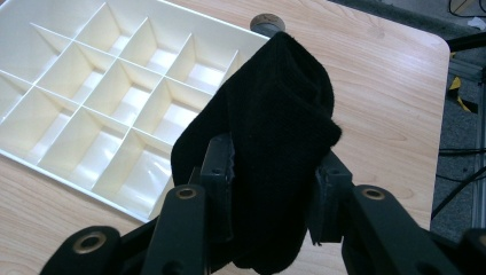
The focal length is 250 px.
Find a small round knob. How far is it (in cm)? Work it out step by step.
Pixel: (266, 23)
Edges: (252, 19), (285, 31)
Size in pixels = sqrt((285 - 252)**2 + (31 - 19)**2) = 35 px
Actual size ~ 4.9 cm
Distance = focal length * actual size / size in pixels = 250 * 4.9 / 35 = 35.0 cm
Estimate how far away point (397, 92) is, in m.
0.32
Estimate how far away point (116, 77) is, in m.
0.28
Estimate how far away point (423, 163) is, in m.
0.28
